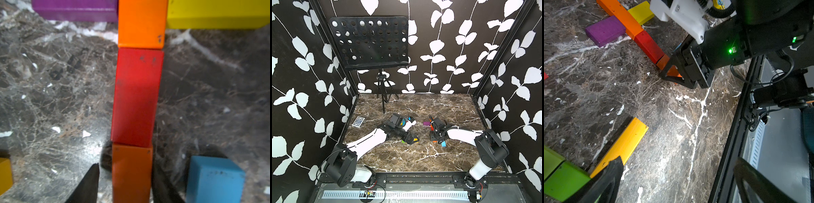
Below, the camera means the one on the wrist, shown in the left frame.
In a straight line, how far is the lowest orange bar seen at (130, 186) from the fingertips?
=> about 1.4 cm
